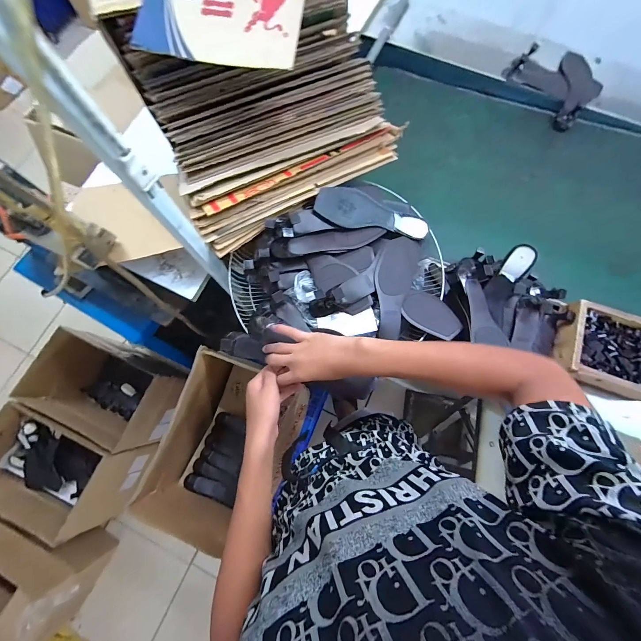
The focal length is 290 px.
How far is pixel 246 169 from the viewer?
57.6 centimetres

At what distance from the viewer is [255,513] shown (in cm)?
39.7

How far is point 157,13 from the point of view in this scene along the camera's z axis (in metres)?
0.47

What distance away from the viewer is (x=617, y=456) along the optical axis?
0.24 metres

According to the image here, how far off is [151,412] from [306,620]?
1.04 metres

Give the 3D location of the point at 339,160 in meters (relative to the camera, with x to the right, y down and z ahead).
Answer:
(0.038, -0.324, 0.595)

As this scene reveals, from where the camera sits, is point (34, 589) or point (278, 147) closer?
point (278, 147)

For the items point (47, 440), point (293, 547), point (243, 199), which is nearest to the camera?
point (293, 547)

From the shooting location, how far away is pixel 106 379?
4.209ft

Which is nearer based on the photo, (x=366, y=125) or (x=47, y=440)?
(x=366, y=125)

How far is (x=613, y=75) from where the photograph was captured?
0.87m

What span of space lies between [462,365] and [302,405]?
55.1 centimetres

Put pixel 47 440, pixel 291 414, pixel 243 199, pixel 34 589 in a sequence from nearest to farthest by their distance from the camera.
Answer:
pixel 243 199 < pixel 291 414 < pixel 34 589 < pixel 47 440

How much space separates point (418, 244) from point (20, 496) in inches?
58.82

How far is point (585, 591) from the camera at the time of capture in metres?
0.17

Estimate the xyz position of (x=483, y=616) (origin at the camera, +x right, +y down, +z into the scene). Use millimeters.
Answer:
(93, 168, 167)

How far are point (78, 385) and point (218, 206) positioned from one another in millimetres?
1184

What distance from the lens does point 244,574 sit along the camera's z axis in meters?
0.36

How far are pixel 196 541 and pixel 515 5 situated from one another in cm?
253.3

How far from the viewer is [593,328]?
1.915 ft

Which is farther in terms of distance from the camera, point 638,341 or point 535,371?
point 638,341

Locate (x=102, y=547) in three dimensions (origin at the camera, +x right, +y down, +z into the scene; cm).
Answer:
(-86.7, 90.3, 117.1)

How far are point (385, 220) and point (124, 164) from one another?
1.477 feet
